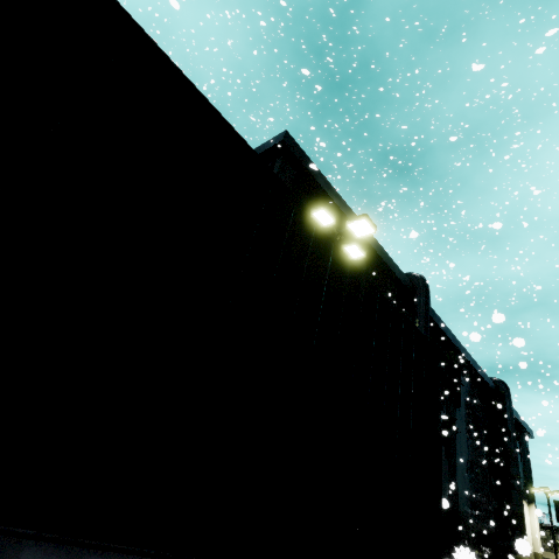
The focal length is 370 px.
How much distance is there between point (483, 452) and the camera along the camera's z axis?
29580mm

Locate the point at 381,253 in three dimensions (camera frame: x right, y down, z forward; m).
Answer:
(5.63, -1.54, 20.48)

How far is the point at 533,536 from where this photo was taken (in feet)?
113

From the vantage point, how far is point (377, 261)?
2084 cm

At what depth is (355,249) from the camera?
12.1m

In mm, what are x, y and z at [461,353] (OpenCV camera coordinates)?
(13378, 5202, 27445)

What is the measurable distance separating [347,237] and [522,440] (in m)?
34.2

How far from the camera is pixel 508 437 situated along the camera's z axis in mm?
29999

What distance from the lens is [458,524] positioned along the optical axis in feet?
72.2

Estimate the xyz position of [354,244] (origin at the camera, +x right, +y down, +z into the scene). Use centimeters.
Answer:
(242, -120, 1191)

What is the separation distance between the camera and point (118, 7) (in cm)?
205

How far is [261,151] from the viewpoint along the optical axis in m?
16.3

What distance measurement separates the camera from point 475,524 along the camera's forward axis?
83.0ft
